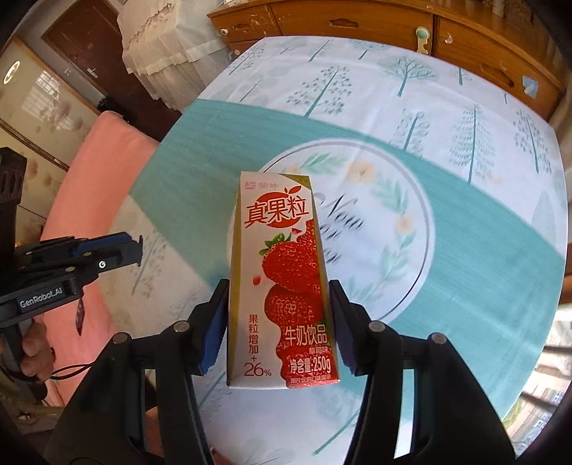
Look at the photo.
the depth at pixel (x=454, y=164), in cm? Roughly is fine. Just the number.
17

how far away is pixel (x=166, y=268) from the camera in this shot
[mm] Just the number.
246

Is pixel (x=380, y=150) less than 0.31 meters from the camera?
Yes.

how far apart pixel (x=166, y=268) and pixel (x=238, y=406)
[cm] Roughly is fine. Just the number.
18

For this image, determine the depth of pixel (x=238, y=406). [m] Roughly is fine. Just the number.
0.16

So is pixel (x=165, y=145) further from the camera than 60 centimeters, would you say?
No.

